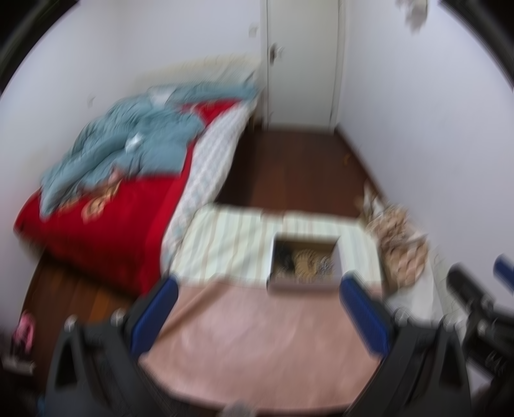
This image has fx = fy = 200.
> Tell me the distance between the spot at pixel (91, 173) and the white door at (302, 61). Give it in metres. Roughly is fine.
Taking depth into account, the spot at pixel (91, 173) and the white door at (302, 61) are 2.2 m apart.
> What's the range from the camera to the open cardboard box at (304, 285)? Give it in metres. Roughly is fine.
The image puts the open cardboard box at (304, 285) at a depth of 0.4 m.
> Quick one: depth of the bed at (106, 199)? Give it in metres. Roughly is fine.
The camera is separated from the bed at (106, 199) by 0.6 m.
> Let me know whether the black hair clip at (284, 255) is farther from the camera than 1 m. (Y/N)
N
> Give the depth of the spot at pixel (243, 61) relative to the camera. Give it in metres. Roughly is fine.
The spot at pixel (243, 61) lies at roughly 1.6 m from the camera.
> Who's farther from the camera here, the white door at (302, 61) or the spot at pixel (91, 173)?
In terms of distance to the camera, between the white door at (302, 61) and the spot at pixel (91, 173) the larger belongs to the white door at (302, 61).
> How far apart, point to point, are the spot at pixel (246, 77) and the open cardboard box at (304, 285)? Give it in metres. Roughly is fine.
The 3D distance between the spot at pixel (246, 77) and the open cardboard box at (304, 285) comes to 2.1 m.
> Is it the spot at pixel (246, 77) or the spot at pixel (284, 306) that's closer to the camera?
In the comparison between the spot at pixel (246, 77) and the spot at pixel (284, 306), the closer to the camera is the spot at pixel (284, 306).
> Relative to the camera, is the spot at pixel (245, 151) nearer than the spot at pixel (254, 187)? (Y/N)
N
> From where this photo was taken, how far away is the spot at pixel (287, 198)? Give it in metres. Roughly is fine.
From where the picture was taken, the spot at pixel (287, 198) is about 1.4 m away.
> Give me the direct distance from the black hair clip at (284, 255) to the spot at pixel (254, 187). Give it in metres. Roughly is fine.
The actual distance between the black hair clip at (284, 255) and the spot at pixel (254, 187) is close to 1.0 m.
